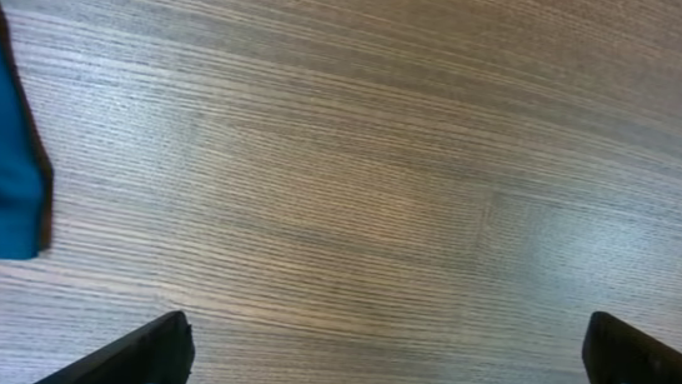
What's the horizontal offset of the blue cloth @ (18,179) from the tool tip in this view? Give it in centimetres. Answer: left: 16.5
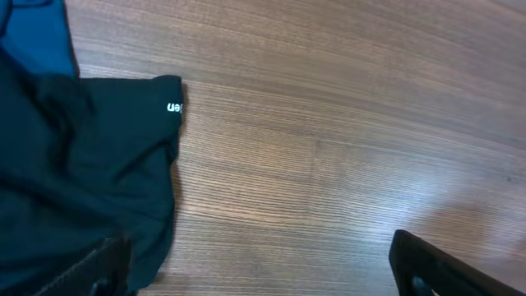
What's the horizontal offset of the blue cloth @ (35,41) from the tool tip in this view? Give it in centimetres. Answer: left: 20.5
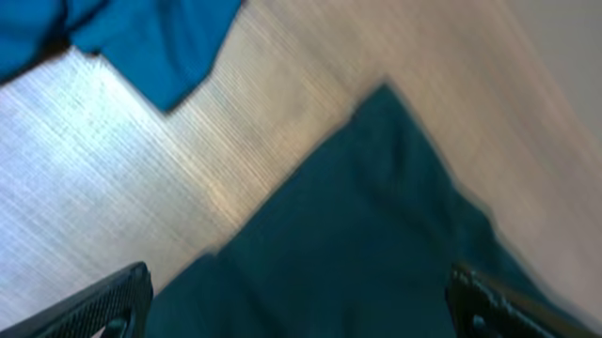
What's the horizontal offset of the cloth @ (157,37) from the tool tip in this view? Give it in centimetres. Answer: left: 8.6
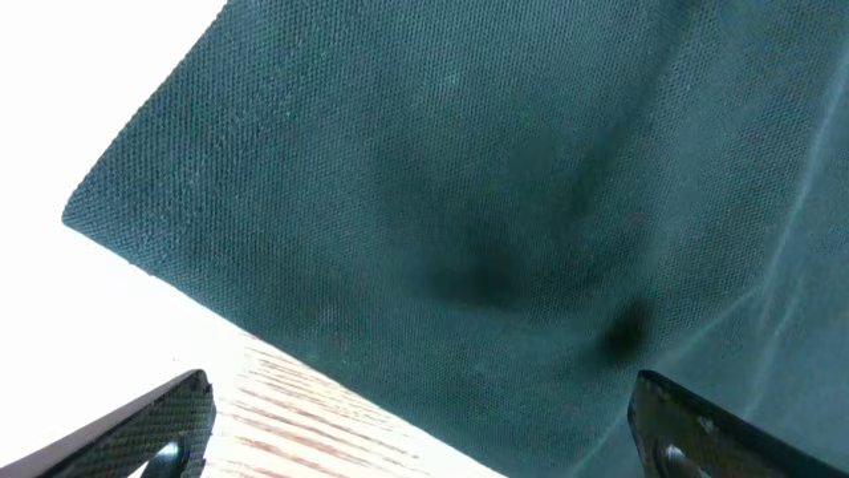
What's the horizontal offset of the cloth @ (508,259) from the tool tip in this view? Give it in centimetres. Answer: right: 2.2
